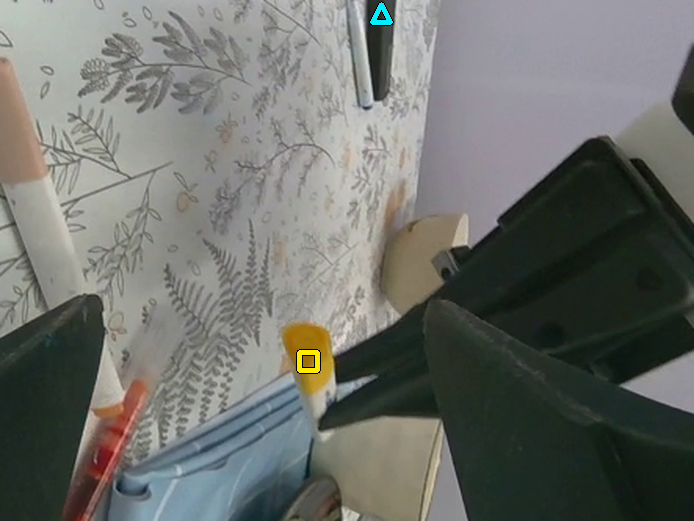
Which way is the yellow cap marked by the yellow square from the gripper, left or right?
Right
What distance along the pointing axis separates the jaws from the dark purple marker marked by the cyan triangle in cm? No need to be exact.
30cm
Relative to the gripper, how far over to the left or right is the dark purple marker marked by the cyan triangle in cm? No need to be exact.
Right by 8cm
